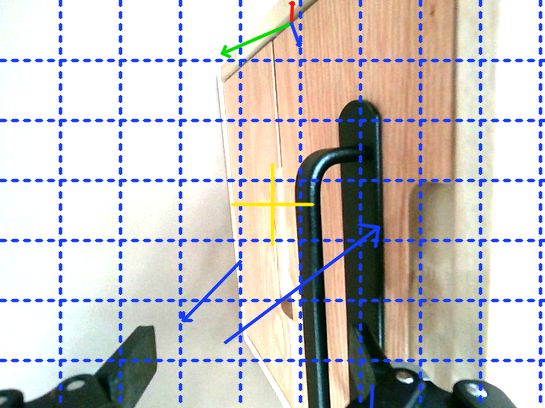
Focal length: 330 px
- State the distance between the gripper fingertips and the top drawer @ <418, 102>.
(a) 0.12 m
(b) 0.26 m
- a
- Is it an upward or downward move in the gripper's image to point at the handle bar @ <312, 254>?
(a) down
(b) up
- b
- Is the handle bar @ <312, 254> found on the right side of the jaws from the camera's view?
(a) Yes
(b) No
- a
